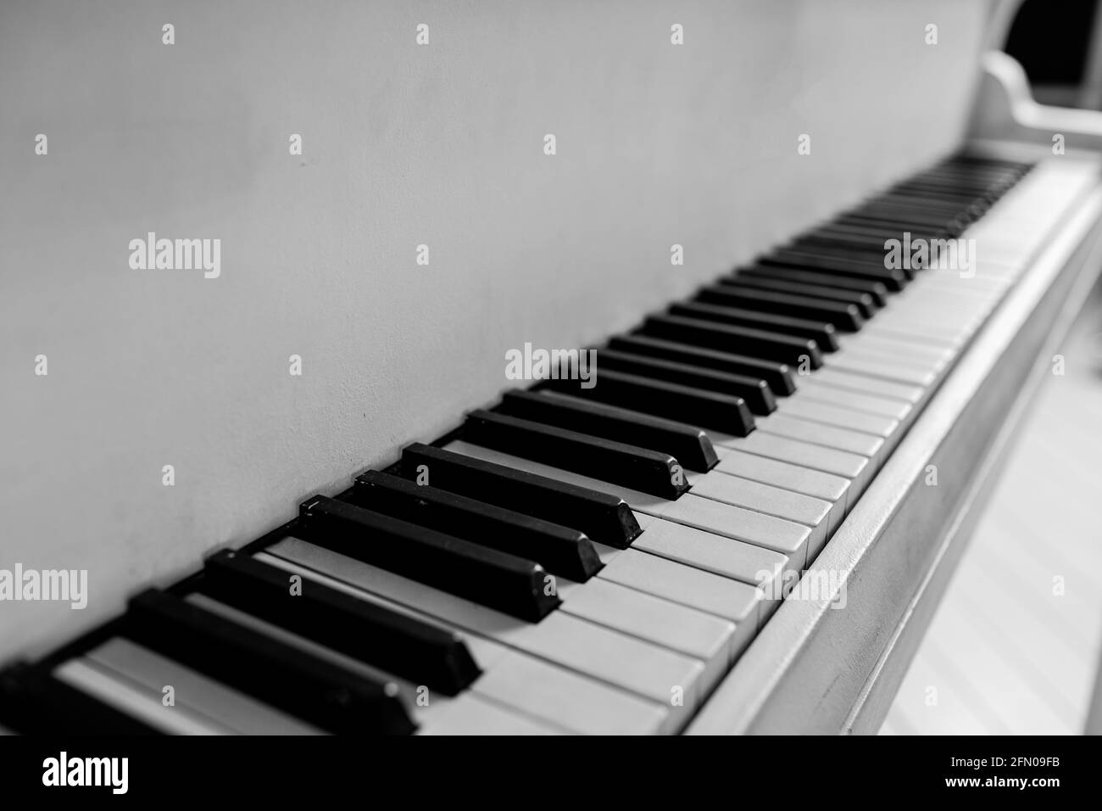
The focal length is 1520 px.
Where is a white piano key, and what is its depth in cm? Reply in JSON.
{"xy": [519, 634], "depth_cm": 43.3}
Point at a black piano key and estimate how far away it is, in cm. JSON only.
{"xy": [265, 667], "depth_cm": 40.3}
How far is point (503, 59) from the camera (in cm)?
56.2
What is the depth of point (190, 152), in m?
0.432
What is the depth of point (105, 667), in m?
0.413
